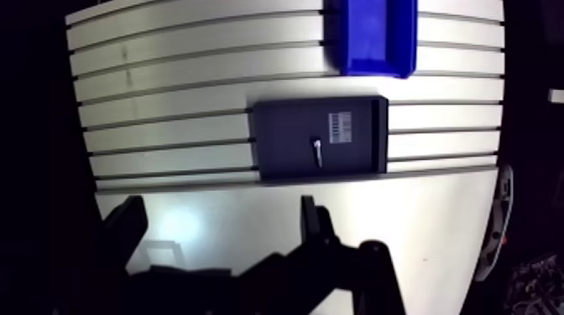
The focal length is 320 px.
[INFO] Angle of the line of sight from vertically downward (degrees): 17
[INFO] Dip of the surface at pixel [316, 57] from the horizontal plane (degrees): 0
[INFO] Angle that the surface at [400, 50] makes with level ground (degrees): 83
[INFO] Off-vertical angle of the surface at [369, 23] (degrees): 88
